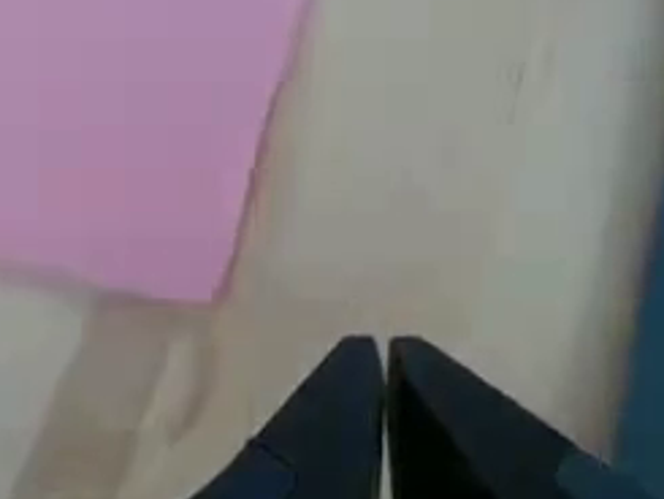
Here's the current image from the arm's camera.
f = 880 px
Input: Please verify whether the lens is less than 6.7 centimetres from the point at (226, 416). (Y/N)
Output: N
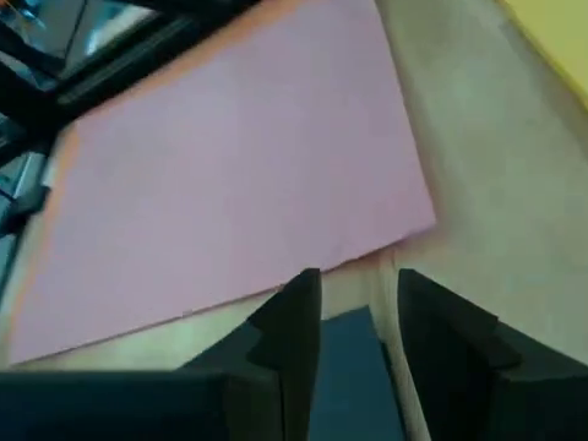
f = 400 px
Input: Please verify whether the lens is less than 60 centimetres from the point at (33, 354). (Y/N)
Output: Y
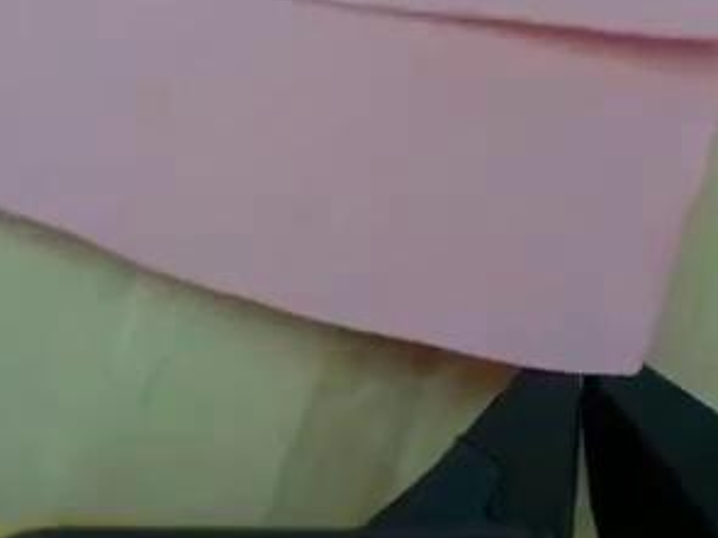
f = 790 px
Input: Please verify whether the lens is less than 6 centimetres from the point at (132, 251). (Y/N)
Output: N
